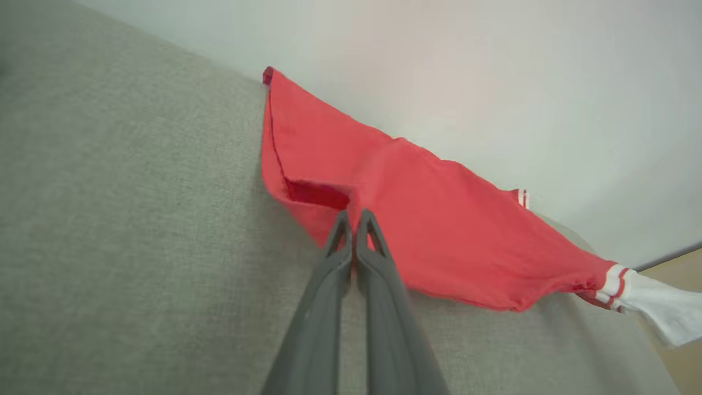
### How far from pixel (x=518, y=371) is pixel (x=111, y=139)?
[1] 315 mm
[2] 606 mm
[1]

### At what distance from the camera does pixel (x=518, y=371) appear?
[1] 49 mm
[2] 98 mm
[3] 196 mm
[3]

### At what distance from the camera does pixel (x=80, y=309) appear?
[1] 45 mm
[2] 217 mm
[3] 99 mm
[4] 21 mm
[3]

### Where along the depth axis is pixel (x=102, y=302), counting from the camera?
[1] 104 mm
[2] 184 mm
[1]

